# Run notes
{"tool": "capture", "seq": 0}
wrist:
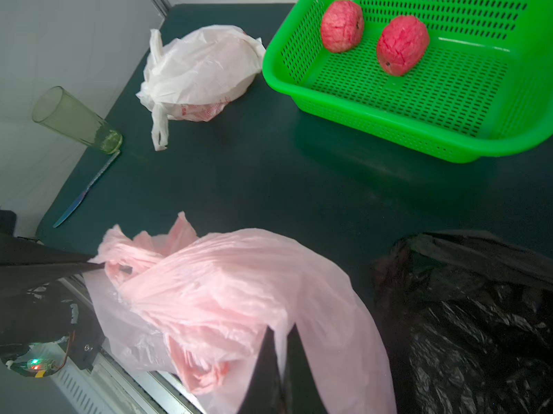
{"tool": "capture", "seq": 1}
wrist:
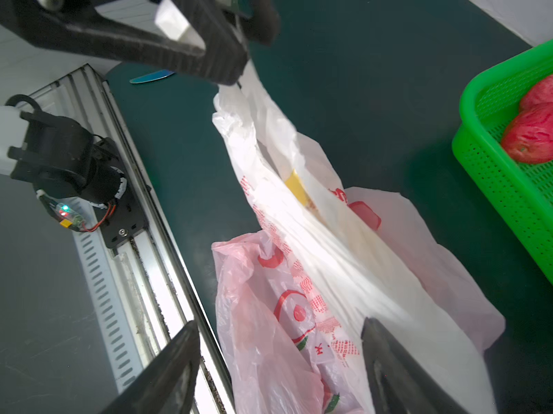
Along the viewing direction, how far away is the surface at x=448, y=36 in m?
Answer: 0.46 meters
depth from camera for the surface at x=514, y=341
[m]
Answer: 0.31 meters
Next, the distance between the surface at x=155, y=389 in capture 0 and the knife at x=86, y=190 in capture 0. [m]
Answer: 0.46 meters
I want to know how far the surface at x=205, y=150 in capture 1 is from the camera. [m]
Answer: 0.43 meters
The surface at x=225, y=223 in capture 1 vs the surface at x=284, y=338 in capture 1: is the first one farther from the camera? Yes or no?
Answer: Yes
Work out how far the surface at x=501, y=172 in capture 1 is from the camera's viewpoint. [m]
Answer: 0.30 meters
